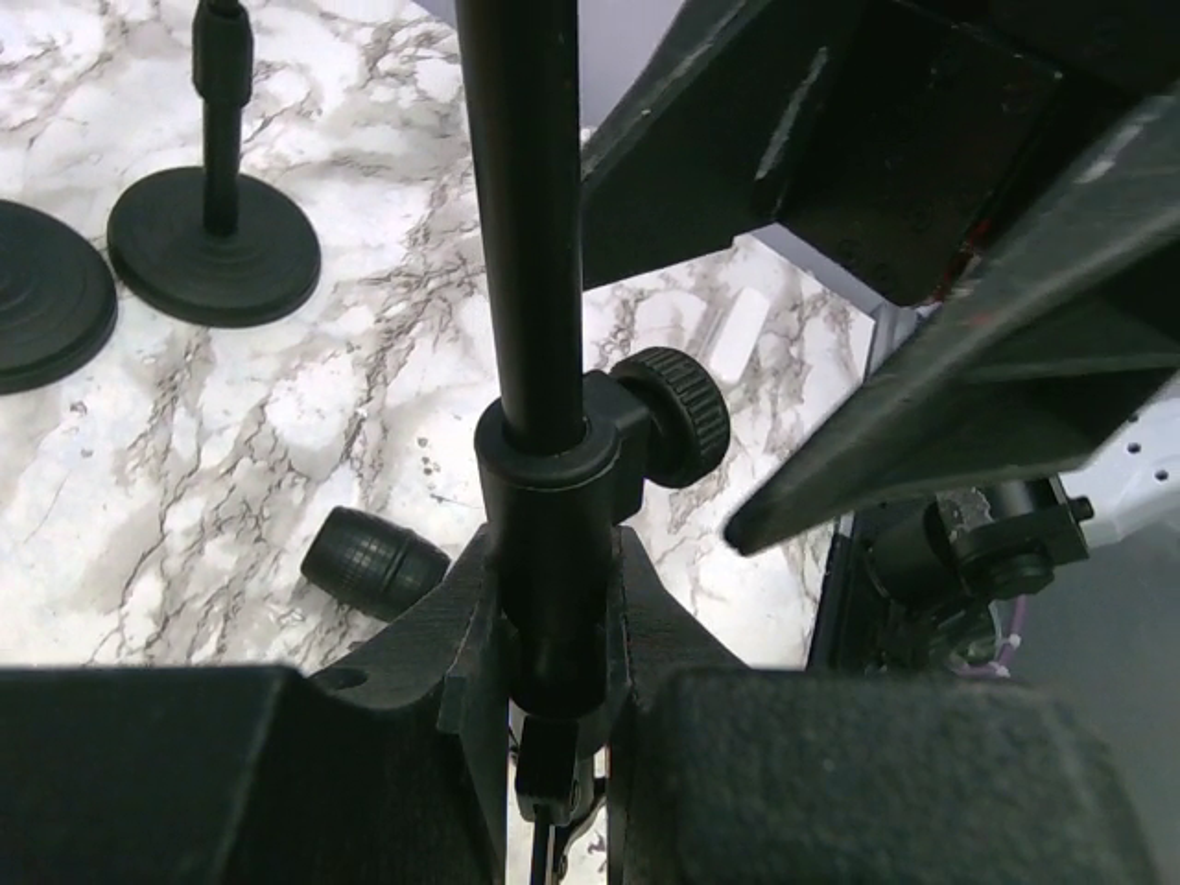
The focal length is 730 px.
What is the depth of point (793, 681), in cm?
3.5
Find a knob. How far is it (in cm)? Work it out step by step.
Location: (673, 386)
Edges: (654, 349), (700, 479)
Size in pixels = sqrt((700 - 654)**2 + (479 - 349)**2) = 138 px
True size ~ 2.1 cm
Depth = focal length * true size / size in pixels = 730 * 2.1 / 138 = 11.1 cm
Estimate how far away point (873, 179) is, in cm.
14.8
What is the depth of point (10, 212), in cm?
36.1
